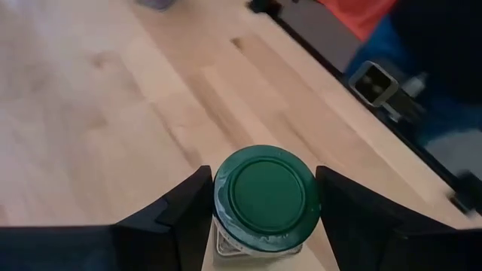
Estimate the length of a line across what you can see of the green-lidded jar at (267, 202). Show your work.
Physical size: about 4.1 cm
Opposite edges: (267, 145), (267, 255)
Size in pixels = 255 - 145 = 110 px
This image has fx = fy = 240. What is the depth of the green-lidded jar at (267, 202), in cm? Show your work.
Distance from the camera = focal length * physical size / size in pixels = 240 * 4.1 / 110 = 8.9 cm
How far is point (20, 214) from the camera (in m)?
0.187
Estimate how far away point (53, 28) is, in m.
0.295
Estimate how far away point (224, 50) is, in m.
0.329
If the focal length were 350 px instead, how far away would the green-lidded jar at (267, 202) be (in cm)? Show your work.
Distance from the camera = focal length * physical size / size in pixels = 350 * 4.1 / 110 = 13.0 cm
